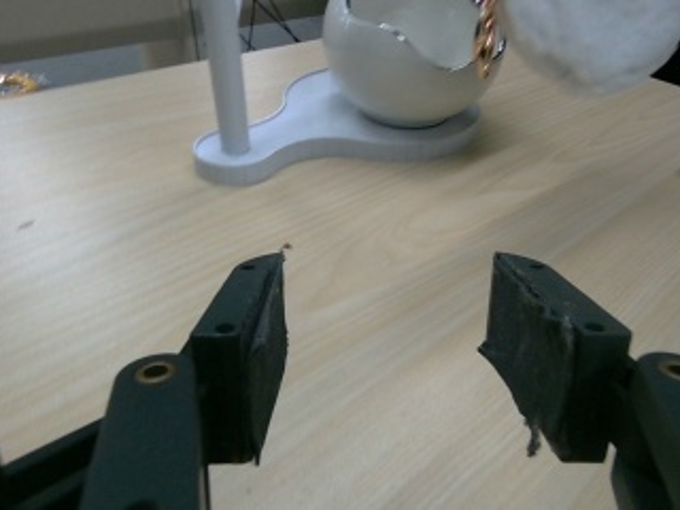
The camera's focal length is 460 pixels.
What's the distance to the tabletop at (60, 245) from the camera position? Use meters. I'd say 0.257 meters.
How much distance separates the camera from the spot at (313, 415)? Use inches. Approximately 7.3 inches.
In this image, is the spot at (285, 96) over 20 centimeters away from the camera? Yes
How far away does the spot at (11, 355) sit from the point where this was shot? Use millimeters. 201 millimeters, roughly.
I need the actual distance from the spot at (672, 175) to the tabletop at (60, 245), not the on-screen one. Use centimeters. Straight line: 42.5 centimeters.
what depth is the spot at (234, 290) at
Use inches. Roughly 3.4 inches.
